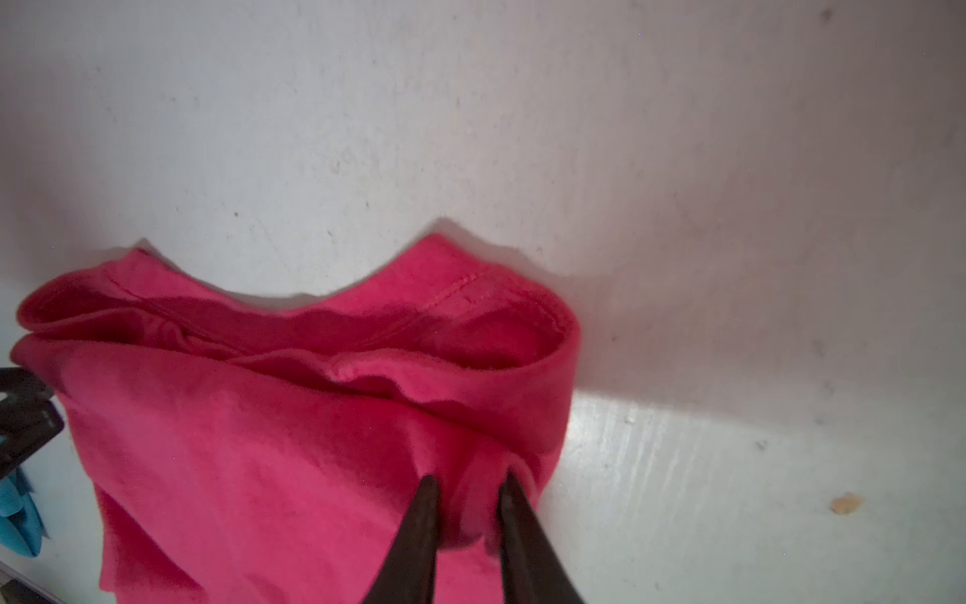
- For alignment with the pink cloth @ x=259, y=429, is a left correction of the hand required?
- yes
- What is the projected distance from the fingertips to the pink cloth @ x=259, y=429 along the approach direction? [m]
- 0.027 m
